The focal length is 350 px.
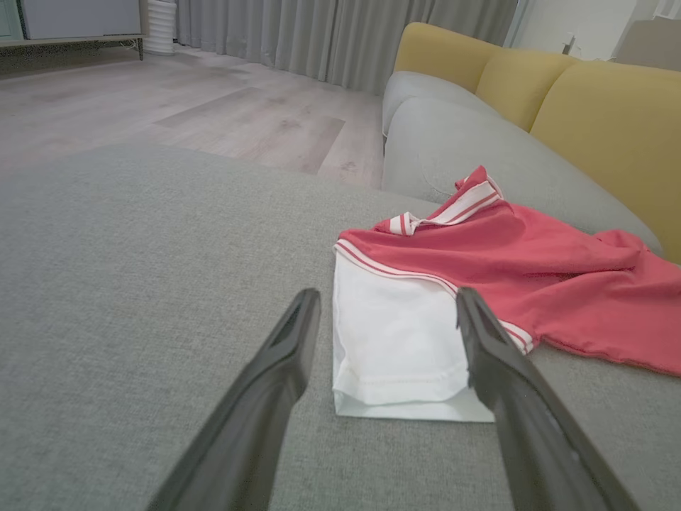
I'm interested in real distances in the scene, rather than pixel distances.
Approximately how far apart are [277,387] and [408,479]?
122mm

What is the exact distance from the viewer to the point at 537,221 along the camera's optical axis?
339 mm

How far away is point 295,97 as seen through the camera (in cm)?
257.5

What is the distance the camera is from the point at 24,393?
16.9 centimetres

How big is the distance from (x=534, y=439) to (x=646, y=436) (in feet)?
0.696

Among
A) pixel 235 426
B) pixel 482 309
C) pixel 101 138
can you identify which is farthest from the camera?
pixel 101 138

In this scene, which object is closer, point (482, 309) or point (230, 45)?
point (482, 309)

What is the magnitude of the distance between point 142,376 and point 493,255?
0.260 metres

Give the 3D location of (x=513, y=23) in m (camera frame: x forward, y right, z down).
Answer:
(2.872, 1.504, -2.030)

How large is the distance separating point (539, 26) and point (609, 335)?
2955 millimetres

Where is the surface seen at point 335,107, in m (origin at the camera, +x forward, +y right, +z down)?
(2.587, -0.027, -1.079)

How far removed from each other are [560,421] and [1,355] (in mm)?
243

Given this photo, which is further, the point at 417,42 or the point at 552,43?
the point at 417,42

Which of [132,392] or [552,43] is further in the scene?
[552,43]

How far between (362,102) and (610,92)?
2204 mm

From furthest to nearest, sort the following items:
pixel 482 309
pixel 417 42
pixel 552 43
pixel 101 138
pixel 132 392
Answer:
pixel 417 42, pixel 552 43, pixel 101 138, pixel 132 392, pixel 482 309

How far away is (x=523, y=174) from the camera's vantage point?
688 mm

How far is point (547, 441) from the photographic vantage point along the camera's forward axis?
0.056m

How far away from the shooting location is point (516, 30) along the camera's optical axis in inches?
110.26

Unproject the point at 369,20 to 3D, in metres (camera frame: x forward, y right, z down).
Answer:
(3.159, 0.269, -2.126)

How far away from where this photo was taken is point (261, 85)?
2683mm

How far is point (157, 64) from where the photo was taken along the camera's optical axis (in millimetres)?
2566

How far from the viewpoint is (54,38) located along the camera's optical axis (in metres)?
1.880
